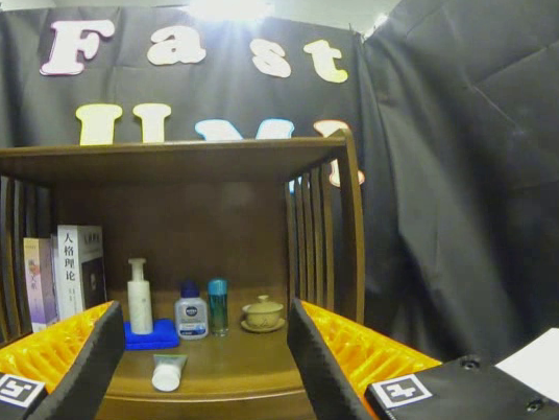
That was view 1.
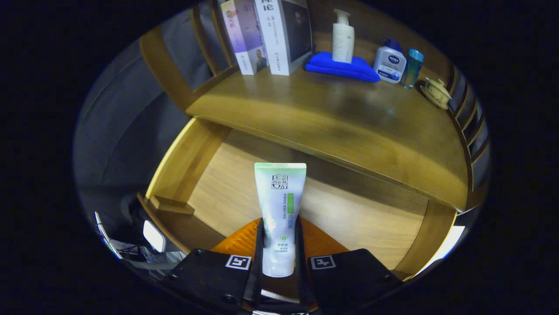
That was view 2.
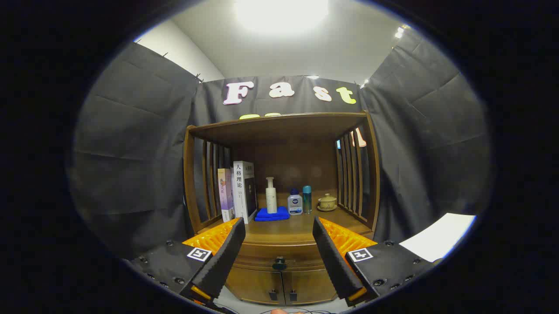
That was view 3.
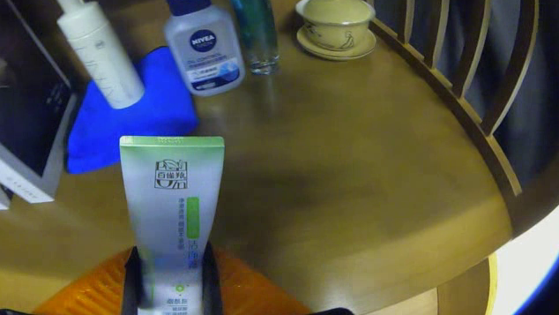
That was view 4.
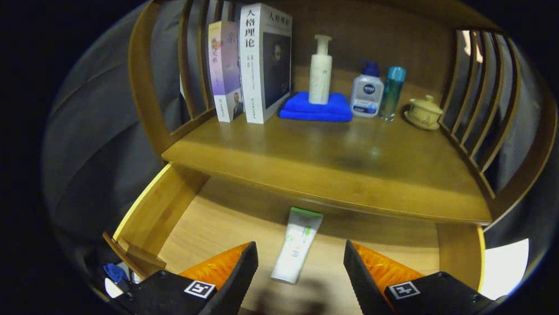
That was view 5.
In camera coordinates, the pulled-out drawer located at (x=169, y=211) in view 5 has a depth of 10.5 inches.
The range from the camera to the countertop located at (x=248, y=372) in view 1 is 18.6 inches.
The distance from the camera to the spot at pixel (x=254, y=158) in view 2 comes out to 10.5 inches.
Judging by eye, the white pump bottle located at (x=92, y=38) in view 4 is 7.4 inches from the camera.
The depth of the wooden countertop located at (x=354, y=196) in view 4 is 8.2 inches.
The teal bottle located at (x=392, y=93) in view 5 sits 11.3 inches from the camera.
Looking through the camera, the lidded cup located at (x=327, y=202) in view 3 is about 22.1 inches away.
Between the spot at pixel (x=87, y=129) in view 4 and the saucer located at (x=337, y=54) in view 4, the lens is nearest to the spot at pixel (x=87, y=129) in view 4.
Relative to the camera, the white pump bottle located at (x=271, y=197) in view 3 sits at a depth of 22.9 inches.
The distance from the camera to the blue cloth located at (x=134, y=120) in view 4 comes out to 9.2 inches.
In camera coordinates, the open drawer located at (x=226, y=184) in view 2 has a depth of 9.9 inches.
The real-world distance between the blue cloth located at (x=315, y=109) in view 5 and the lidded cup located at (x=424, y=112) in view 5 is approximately 9.2 inches.
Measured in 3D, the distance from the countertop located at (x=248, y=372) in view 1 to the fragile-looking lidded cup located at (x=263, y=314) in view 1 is 7.1 inches.
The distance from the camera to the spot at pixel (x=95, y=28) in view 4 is 7.3 inches.
